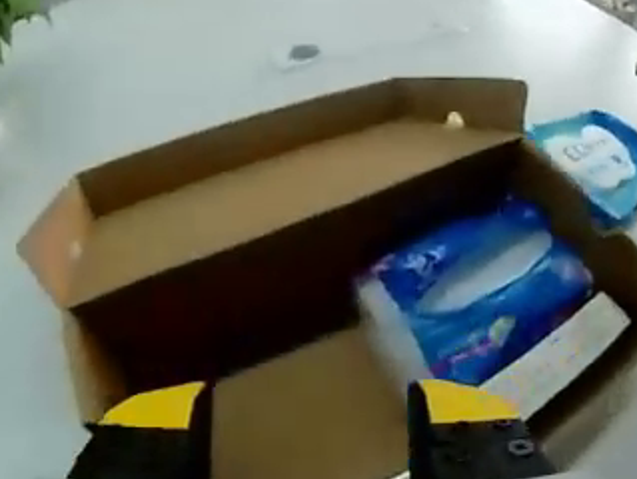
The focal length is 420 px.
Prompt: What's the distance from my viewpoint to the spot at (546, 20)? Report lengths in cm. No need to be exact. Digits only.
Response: 58

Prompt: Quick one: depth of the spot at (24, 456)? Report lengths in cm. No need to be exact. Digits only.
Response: 21

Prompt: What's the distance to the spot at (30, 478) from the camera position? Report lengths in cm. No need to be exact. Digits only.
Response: 20

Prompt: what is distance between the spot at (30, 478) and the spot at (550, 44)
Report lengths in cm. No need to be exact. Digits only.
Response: 78

